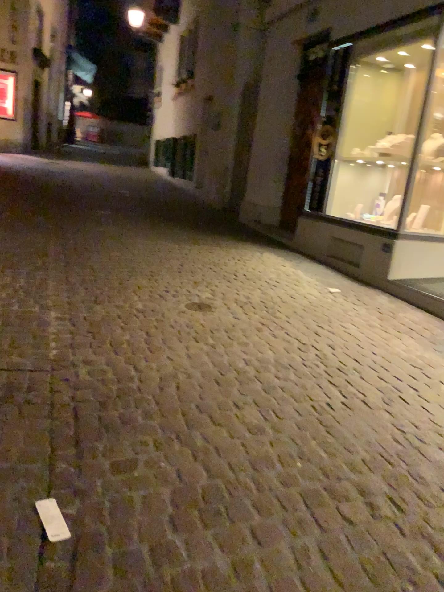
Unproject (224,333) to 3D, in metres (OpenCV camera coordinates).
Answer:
(0.02, 0.28, 3.14)

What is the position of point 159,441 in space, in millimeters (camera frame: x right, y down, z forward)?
(-250, 619, 2004)

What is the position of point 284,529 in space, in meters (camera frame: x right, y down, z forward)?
(0.21, 0.79, 1.61)

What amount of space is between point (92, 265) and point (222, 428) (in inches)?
98.7

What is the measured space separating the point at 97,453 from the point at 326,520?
88 centimetres

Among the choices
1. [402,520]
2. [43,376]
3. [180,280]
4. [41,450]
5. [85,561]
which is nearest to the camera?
[85,561]

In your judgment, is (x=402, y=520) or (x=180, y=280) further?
(x=180, y=280)

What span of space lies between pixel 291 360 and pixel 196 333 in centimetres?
63

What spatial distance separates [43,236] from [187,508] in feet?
12.9

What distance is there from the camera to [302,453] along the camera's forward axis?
2004 millimetres

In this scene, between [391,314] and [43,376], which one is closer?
[43,376]

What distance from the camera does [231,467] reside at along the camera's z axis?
1885 millimetres

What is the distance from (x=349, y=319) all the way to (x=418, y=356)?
645 millimetres

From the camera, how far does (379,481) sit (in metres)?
1.88

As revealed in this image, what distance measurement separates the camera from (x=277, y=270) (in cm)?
476

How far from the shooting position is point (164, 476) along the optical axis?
181 centimetres

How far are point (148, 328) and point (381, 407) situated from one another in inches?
57.0

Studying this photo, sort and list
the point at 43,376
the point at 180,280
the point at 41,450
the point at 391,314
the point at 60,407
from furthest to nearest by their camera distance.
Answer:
the point at 180,280 > the point at 391,314 > the point at 43,376 > the point at 60,407 > the point at 41,450

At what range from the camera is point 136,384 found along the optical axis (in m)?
2.42

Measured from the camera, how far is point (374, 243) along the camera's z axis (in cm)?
455

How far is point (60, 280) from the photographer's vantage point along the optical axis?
149 inches

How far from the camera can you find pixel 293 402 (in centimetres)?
239

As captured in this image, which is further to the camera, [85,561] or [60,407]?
[60,407]
